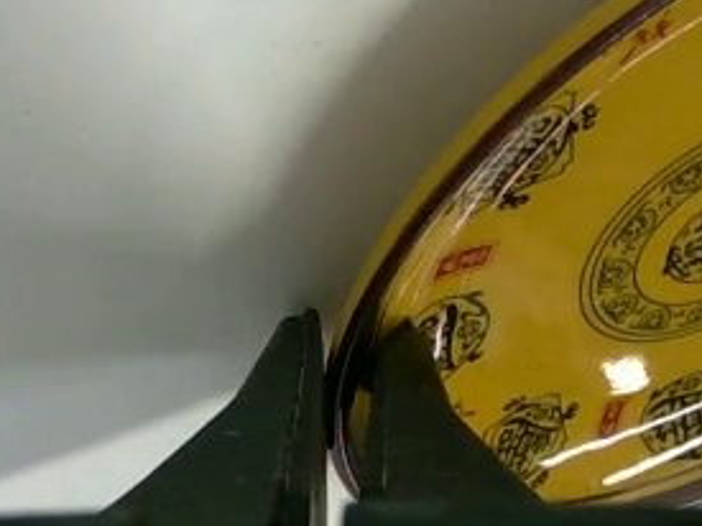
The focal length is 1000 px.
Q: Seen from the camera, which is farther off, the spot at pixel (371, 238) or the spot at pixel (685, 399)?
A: The spot at pixel (685, 399).
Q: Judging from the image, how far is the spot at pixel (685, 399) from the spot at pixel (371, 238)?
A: 8.8 cm.
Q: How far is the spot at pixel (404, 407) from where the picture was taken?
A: 10.9 cm.
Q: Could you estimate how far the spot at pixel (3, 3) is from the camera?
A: 9.6 cm.
